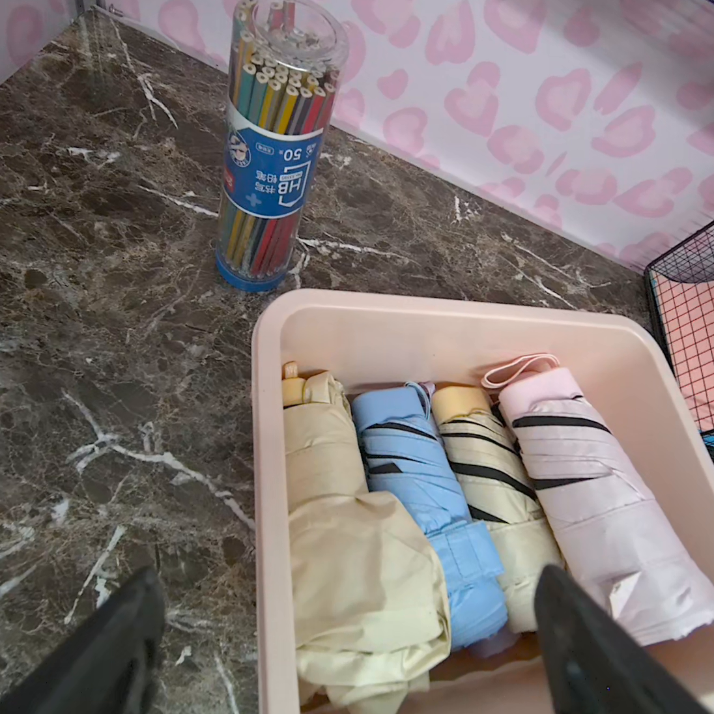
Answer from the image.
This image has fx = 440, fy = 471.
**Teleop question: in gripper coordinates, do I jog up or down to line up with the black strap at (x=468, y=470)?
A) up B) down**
B)

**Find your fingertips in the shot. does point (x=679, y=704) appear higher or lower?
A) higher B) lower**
B)

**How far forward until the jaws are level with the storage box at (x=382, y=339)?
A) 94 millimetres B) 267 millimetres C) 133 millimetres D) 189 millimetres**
D)

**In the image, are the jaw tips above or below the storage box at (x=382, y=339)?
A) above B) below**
B)

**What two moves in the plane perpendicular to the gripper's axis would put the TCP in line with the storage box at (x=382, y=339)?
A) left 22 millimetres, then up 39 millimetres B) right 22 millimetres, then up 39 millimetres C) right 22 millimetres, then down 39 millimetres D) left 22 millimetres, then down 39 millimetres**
C)

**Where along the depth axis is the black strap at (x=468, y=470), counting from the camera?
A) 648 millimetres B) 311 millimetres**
B)

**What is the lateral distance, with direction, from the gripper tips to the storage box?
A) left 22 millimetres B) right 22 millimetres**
B)

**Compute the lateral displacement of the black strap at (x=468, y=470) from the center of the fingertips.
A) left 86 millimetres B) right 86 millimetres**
B)

